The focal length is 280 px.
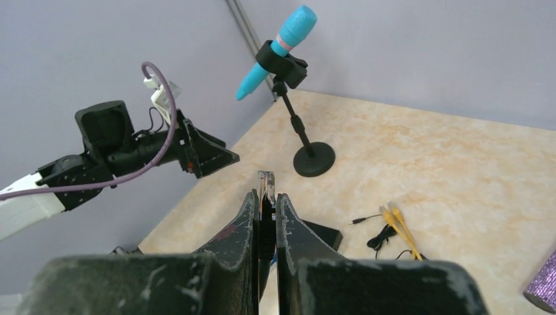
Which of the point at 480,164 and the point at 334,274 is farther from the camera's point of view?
the point at 480,164

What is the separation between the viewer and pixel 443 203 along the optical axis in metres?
0.531

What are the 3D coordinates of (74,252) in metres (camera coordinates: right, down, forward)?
(-0.534, 0.245, 0.734)

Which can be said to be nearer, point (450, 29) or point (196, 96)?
point (450, 29)

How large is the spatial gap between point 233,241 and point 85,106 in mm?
745

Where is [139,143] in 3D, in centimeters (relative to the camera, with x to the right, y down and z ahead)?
(-22.4, -2.6, 45.5)

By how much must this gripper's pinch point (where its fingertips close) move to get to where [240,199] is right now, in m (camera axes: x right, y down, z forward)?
(-0.094, 0.085, 0.597)

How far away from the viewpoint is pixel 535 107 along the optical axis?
54.5 cm

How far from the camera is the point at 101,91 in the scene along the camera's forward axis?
679 mm

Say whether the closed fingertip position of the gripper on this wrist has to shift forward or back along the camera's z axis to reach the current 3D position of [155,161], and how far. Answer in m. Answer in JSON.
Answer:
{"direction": "forward", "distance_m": 0.297}

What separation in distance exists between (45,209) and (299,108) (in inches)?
27.46

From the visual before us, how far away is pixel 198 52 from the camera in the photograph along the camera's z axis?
826mm

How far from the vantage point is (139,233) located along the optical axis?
2.793ft

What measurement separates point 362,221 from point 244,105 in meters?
0.604

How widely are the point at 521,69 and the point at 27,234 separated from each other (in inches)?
43.00

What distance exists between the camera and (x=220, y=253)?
2.93 inches

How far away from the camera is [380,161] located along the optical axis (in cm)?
65.0

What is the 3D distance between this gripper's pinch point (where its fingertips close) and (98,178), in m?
0.373

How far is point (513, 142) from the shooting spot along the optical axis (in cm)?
55.4

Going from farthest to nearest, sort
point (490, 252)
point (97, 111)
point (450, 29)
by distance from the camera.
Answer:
point (450, 29), point (490, 252), point (97, 111)

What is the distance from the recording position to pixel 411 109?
2.363 ft

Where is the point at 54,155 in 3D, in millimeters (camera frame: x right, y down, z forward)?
(-517, -8, 646)

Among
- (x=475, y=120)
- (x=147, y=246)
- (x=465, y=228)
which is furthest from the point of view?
(x=147, y=246)

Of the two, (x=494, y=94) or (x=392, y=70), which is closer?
(x=494, y=94)

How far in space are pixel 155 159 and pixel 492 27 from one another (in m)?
0.619

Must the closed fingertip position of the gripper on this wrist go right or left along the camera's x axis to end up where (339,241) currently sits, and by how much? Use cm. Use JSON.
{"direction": "right", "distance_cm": 12.5}

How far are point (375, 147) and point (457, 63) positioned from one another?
0.791ft
